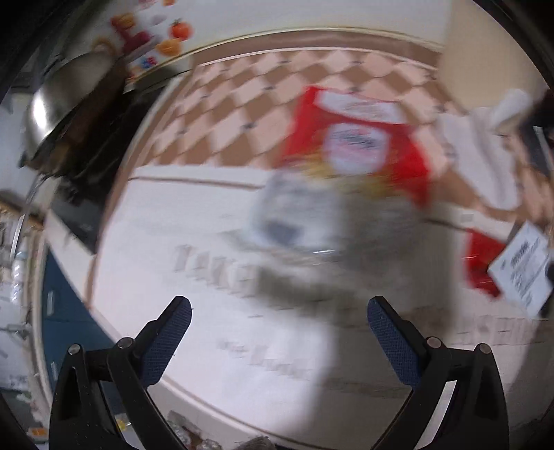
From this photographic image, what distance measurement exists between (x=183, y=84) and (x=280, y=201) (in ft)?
1.31

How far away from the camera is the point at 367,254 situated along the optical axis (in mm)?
173

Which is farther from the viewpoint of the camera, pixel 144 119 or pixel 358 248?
pixel 144 119

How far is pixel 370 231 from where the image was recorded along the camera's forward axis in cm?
17.8

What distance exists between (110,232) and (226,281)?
24.6 cm

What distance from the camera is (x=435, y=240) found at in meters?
0.16

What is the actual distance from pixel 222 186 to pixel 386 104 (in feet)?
0.78

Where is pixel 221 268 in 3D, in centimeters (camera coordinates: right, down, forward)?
(-5.7, 3.3, 20.3)

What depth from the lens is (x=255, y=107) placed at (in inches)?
10.34

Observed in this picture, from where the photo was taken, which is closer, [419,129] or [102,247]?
[419,129]

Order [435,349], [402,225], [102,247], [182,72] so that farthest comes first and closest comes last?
[182,72] → [102,247] → [402,225] → [435,349]

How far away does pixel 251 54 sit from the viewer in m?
0.32

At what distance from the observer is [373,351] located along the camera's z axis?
14.9cm

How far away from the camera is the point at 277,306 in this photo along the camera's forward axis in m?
0.18

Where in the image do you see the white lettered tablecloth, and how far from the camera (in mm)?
(173, 284), 212 mm

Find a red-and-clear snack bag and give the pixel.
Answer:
[350,145]

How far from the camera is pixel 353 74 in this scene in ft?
0.80

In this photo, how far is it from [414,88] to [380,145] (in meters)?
0.15

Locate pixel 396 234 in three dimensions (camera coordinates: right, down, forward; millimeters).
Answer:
(107, -1, 171)
